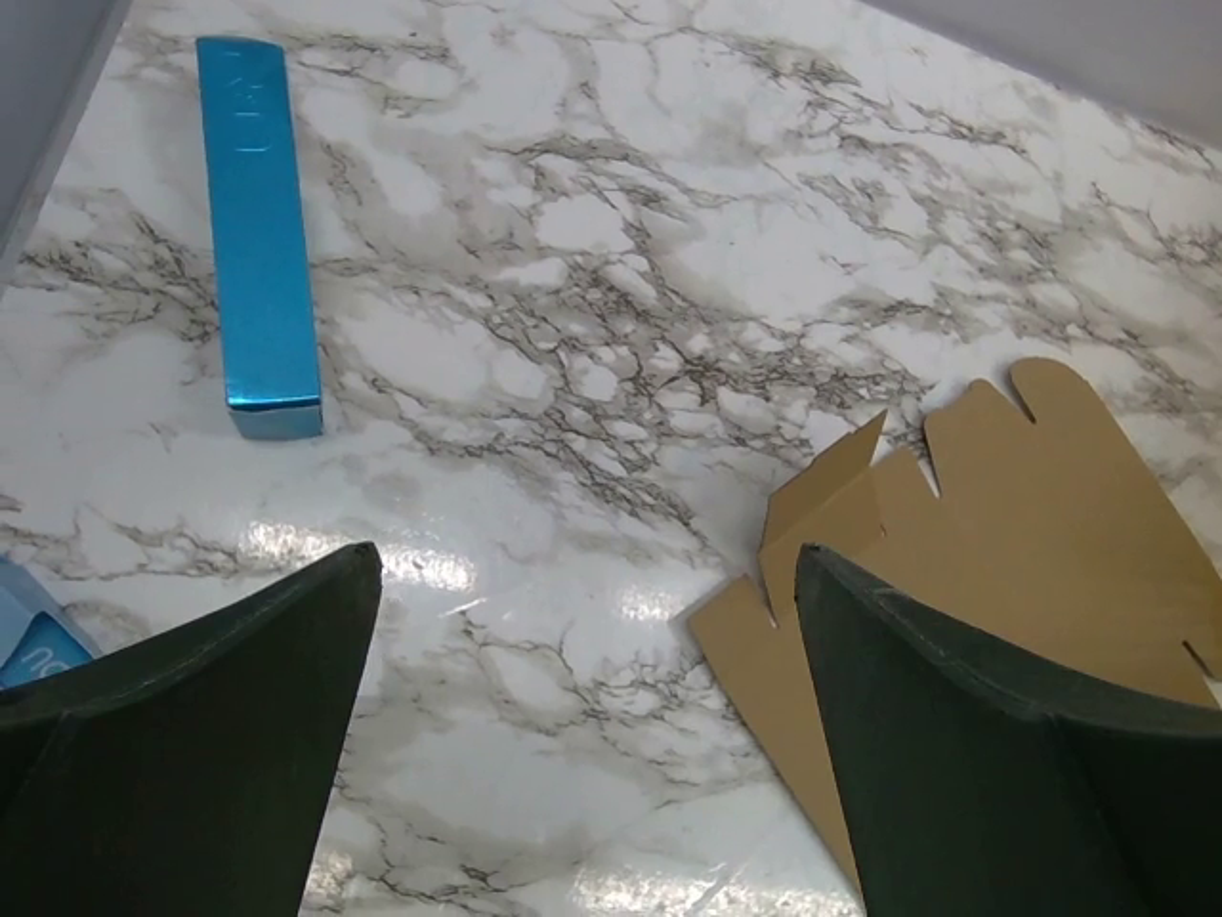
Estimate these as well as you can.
Is the slim blue bar at (258, 230)'s width bigger than 2 cm? (yes/no)
yes
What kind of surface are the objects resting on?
A glossy white marble-patterned surface.
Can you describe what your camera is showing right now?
My dark gripper fingers are over a white marble-patterned surface, with a slim shiny blue box at the upper left, a cut piece of brown cardboard on the right and part of another blue item at the left edge.
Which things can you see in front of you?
I see a long shiny blue box, a piece of brown cardboard, part of a blue item with white lettering, and my two dark gripper fingers.
Sanity check: how long is the slim blue bar at (258, 230) really?
Best guess, 19.7 cm.
Depth estimate for the slim blue bar at (258, 230), please.
It's roughly 34.4 cm from the lens.
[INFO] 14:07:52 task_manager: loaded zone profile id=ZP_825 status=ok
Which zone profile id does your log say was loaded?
The log says zone profile ZP_825 was loaded.
